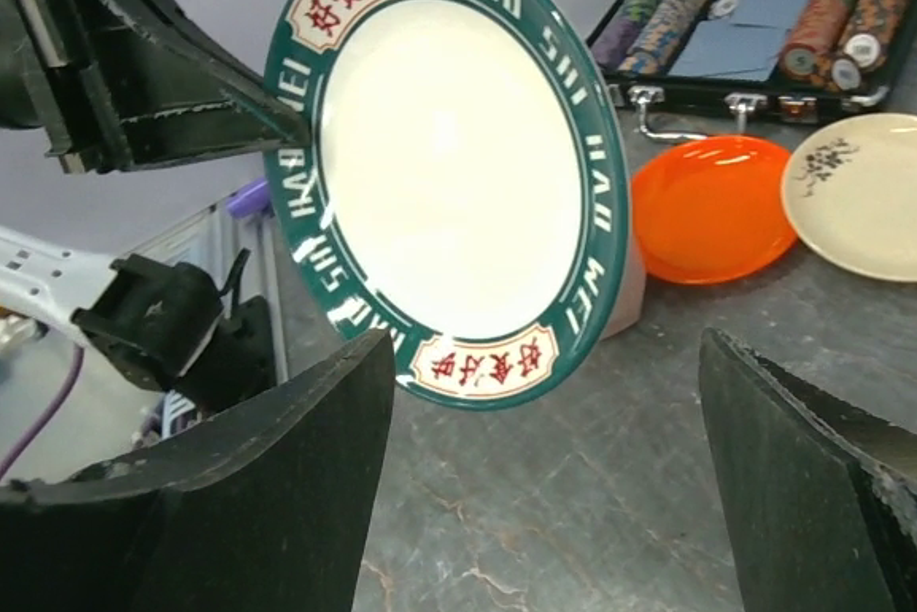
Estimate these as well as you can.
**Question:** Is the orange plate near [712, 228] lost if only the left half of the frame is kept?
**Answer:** yes

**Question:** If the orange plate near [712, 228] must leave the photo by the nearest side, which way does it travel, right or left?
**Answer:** right

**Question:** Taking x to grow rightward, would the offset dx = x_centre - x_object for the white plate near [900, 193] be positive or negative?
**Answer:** negative

